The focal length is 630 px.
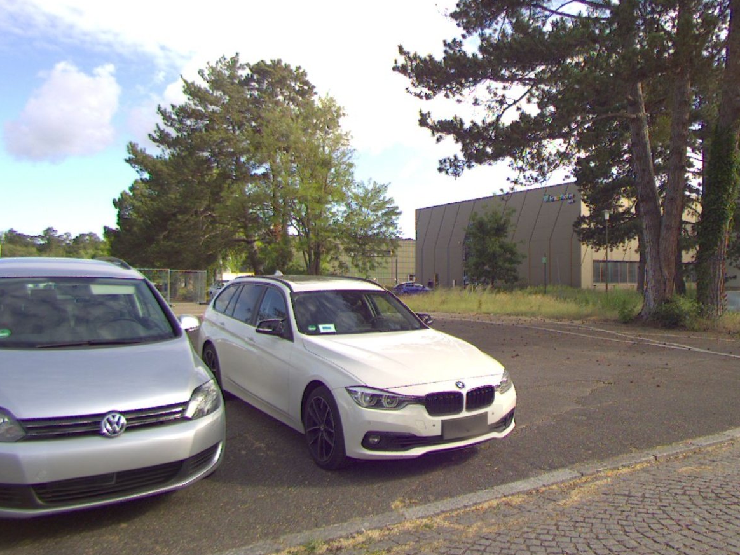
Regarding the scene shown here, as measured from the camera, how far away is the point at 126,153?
46415 mm

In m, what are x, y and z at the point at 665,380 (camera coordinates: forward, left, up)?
(8.40, -4.09, -1.37)

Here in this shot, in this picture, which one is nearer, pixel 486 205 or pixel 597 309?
pixel 597 309

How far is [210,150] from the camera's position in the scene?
52092 mm

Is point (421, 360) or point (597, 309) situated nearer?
point (421, 360)

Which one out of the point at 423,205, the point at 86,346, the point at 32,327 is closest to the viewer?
the point at 86,346

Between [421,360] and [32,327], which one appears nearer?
[421,360]

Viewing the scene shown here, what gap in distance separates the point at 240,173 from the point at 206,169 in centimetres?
557

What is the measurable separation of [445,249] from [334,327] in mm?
67962

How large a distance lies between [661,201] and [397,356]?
14.5 m

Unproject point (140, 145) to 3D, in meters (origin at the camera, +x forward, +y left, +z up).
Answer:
(46.97, 16.62, 9.23)

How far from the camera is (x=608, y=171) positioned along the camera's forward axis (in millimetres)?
41231

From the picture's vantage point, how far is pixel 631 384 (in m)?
8.11

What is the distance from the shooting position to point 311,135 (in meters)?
42.0

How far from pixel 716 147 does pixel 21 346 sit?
17.6 meters

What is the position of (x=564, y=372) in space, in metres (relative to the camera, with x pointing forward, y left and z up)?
(8.98, -2.85, -1.34)

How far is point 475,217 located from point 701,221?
31.4 metres

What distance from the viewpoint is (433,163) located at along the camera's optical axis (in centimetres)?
1901

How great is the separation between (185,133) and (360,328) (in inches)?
1891

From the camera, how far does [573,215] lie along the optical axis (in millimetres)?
46916

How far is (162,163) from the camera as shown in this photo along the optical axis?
45.9m

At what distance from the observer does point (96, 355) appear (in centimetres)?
432

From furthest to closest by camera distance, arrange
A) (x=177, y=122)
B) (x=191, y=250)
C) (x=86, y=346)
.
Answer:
(x=177, y=122), (x=191, y=250), (x=86, y=346)
